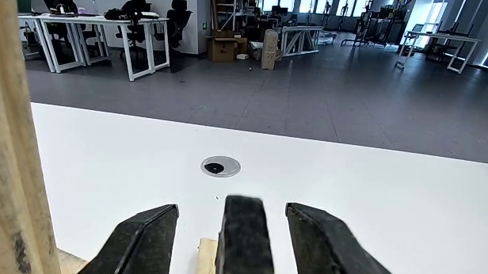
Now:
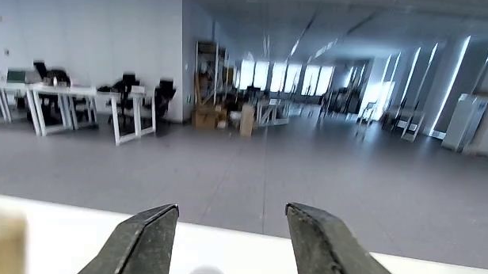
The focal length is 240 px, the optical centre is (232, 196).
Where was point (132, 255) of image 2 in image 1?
on the gripper
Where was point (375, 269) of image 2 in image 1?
on the gripper
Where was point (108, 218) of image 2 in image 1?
[121, 119]
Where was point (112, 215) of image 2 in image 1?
[124, 117]
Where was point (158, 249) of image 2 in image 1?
on the gripper
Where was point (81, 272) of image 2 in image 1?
on the gripper
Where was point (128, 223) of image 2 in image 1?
on the gripper
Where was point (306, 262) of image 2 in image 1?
on the gripper
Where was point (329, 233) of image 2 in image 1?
on the gripper
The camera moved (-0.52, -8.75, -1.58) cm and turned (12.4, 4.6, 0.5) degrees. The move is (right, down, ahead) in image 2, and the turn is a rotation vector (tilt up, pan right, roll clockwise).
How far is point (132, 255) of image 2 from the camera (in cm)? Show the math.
In image 1: it moves with the camera, so can't triangulate
Depth by eye ≈ 6.3 cm
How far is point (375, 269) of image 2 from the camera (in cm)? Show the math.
In image 1: it moves with the camera, so can't triangulate
Depth by eye ≈ 5.8 cm
